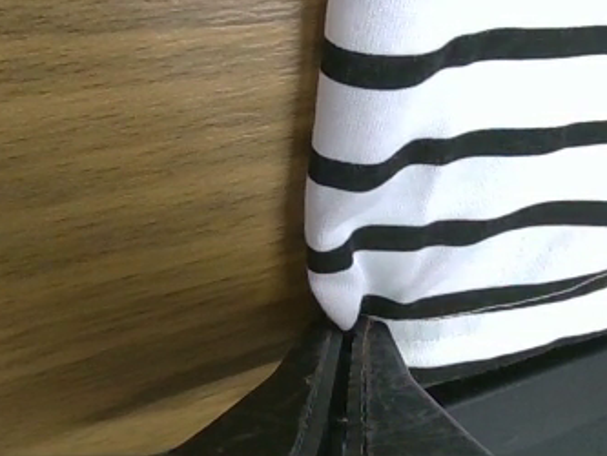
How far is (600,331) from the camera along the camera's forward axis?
0.554ft

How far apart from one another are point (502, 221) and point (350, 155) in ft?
0.135

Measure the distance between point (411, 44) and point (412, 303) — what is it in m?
0.058

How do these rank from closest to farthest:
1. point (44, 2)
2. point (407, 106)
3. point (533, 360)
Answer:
point (44, 2) → point (407, 106) → point (533, 360)

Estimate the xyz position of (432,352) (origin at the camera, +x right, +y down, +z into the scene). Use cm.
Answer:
(2.8, 2.7, 15.2)

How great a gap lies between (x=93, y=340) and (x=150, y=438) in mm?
32

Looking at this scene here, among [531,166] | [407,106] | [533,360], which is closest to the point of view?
[407,106]

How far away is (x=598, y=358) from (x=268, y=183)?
0.139 m

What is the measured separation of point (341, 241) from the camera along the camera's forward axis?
0.128m

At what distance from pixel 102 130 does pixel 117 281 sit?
28 millimetres

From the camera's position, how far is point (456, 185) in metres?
0.130

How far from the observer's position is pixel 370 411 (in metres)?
0.092

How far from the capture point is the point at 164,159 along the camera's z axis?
0.111 meters

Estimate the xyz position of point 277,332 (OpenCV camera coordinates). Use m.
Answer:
(-0.005, 0.021, 0.144)

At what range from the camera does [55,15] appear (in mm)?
93

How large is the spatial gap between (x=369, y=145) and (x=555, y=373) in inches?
4.85

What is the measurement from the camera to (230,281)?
131mm

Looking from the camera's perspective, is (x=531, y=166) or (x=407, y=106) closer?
(x=407, y=106)

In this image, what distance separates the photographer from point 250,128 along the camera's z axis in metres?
0.114

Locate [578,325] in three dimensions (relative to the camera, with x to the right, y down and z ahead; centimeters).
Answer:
(6.6, 2.3, 16.4)

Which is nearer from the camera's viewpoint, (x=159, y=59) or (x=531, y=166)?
(x=159, y=59)

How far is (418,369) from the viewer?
15.4 centimetres

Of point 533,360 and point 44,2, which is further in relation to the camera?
point 533,360
